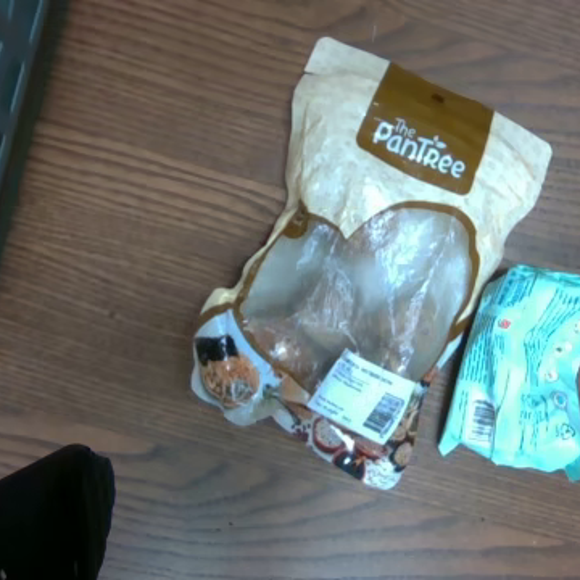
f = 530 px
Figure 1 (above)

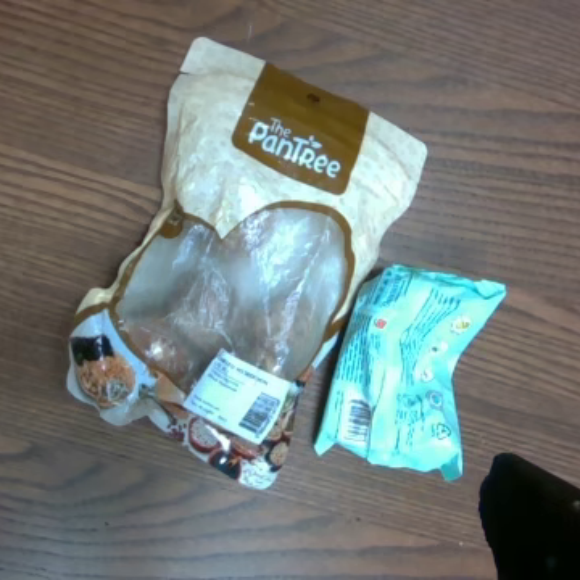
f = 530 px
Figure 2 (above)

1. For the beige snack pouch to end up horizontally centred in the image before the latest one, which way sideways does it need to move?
left
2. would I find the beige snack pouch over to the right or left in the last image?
left
